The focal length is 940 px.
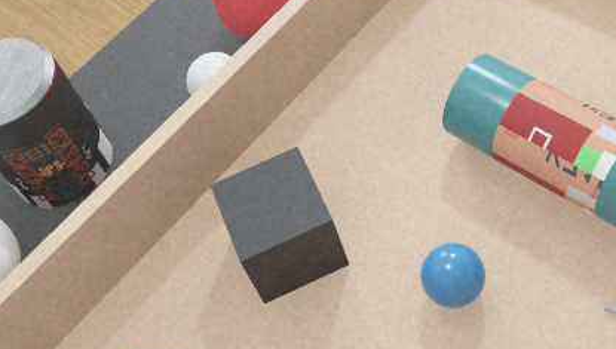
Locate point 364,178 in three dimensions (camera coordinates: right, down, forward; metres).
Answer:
(0.039, 0.003, 0.643)

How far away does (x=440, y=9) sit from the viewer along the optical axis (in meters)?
0.710

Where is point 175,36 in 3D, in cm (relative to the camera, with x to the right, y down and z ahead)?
(-10.6, -11.1, 75.5)

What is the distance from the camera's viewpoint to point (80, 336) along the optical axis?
2.050 ft

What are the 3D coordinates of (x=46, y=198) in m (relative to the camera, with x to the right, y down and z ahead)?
(-0.182, 0.016, 0.670)

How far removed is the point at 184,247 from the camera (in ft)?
2.114

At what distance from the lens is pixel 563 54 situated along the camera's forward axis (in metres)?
0.664

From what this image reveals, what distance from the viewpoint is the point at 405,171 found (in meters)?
0.639

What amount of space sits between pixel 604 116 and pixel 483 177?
95mm

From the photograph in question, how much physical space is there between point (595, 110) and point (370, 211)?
16.2cm

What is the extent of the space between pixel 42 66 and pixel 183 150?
0.105 metres

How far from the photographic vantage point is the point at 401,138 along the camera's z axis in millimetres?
654

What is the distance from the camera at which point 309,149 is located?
2.185ft

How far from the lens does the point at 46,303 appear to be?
0.595 m

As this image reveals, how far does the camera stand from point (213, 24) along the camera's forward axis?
754mm
